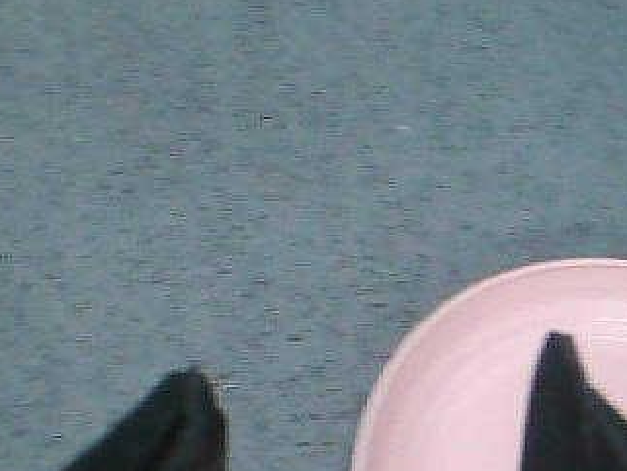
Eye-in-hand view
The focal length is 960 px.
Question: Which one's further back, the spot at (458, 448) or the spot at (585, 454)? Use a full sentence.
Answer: Measured from the camera, the farther of the spot at (458, 448) and the spot at (585, 454) is the spot at (458, 448).

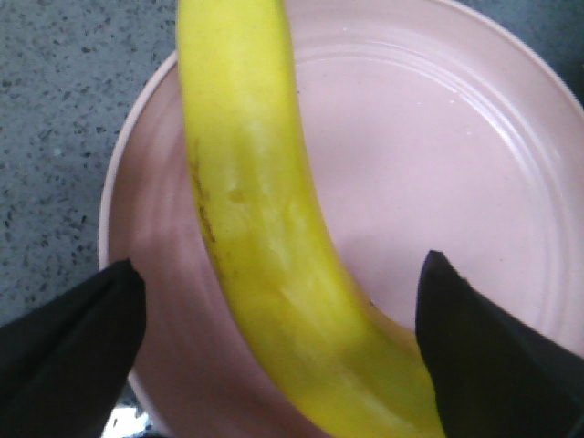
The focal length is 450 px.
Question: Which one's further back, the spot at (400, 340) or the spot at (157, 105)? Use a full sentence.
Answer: Measured from the camera, the farther of the spot at (400, 340) and the spot at (157, 105) is the spot at (157, 105).

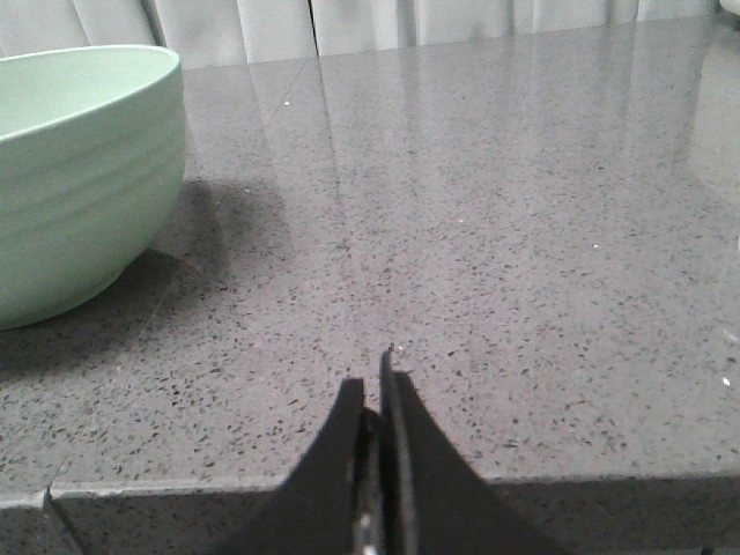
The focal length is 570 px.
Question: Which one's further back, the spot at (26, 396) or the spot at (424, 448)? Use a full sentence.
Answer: Measured from the camera, the farther of the spot at (26, 396) and the spot at (424, 448) is the spot at (26, 396).

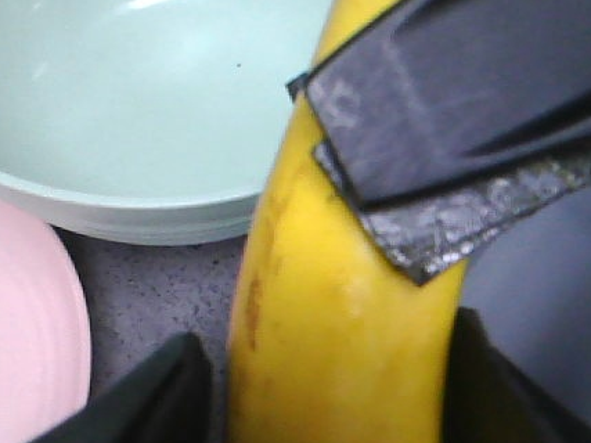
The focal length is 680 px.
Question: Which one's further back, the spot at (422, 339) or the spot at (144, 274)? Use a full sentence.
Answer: Measured from the camera, the farther of the spot at (422, 339) and the spot at (144, 274) is the spot at (144, 274).

